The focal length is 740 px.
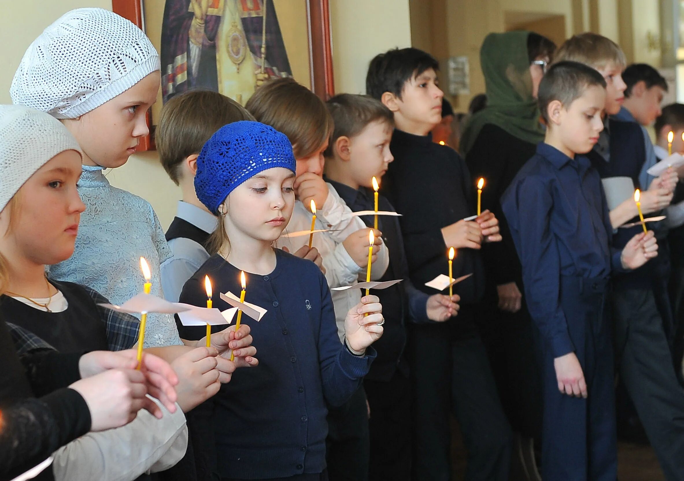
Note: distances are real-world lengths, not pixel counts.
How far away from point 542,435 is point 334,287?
143cm

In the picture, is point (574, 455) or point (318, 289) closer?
point (318, 289)

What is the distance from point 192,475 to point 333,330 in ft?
1.75

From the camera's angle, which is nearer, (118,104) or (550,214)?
(118,104)

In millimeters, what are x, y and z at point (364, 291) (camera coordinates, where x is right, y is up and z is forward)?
(86, -188, 2756)

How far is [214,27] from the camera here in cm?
268

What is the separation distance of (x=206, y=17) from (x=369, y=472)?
1814 mm

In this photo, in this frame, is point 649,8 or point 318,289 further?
point 649,8

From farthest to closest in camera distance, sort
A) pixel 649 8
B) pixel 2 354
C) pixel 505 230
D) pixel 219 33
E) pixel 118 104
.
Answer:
pixel 649 8
pixel 505 230
pixel 219 33
pixel 118 104
pixel 2 354

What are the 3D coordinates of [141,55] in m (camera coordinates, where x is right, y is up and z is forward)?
(-0.48, 0.44, 1.75)

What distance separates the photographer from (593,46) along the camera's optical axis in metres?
3.74

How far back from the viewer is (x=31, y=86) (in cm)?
168

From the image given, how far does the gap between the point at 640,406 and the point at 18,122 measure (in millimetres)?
2766

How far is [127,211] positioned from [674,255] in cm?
354

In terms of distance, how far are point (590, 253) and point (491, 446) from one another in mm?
871

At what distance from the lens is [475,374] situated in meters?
3.05

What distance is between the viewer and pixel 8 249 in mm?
1372

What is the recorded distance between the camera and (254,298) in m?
1.92

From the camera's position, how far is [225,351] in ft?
5.63

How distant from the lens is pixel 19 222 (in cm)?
134

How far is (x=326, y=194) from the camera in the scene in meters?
2.53

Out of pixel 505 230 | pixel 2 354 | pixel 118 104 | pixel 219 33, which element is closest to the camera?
pixel 2 354

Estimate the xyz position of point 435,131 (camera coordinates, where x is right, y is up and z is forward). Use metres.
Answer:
(0.66, 0.77, 5.23)
